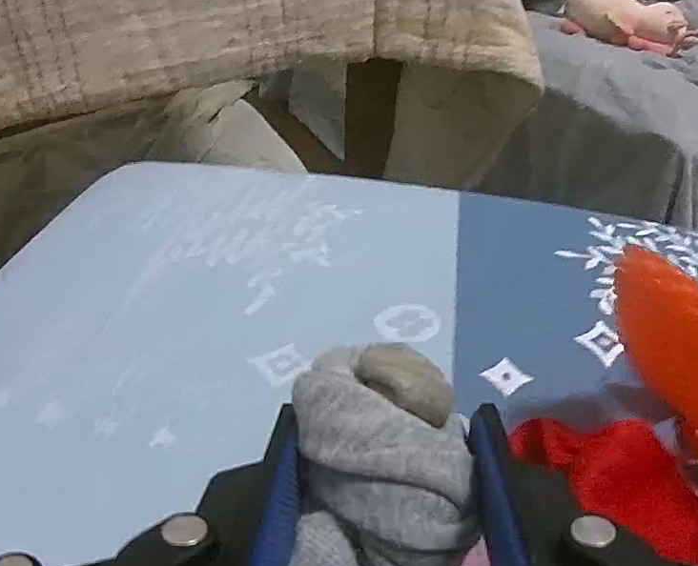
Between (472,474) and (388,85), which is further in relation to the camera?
(388,85)

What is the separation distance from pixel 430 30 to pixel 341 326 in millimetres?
406

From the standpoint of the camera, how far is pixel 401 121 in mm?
670

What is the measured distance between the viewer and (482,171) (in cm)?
68.2

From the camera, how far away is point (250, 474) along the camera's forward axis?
0.095 metres

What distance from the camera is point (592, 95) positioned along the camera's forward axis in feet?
2.777

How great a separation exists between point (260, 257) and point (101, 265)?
97mm

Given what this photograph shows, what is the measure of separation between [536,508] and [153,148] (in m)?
1.667

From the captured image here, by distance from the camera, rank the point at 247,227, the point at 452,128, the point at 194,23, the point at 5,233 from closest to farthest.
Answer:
the point at 247,227
the point at 194,23
the point at 452,128
the point at 5,233

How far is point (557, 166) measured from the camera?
92.7cm

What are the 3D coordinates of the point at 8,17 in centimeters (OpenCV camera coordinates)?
(-29.8, -22.6, 40.6)

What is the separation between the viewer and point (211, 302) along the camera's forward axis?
30.2 cm

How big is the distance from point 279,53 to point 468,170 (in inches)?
10.58

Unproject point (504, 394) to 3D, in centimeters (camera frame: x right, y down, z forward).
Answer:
(7.0, 5.0, 25.4)

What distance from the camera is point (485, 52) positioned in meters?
0.557

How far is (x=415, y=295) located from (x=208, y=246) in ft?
0.417

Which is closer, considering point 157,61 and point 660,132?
point 157,61

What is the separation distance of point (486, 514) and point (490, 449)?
13 millimetres

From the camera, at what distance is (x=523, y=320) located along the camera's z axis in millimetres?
296

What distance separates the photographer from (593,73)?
874 mm

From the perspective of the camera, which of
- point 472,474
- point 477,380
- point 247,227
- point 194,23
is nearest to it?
point 472,474

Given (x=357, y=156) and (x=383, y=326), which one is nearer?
(x=383, y=326)

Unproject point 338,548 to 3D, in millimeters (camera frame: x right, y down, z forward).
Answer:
(-2, 49, 100)
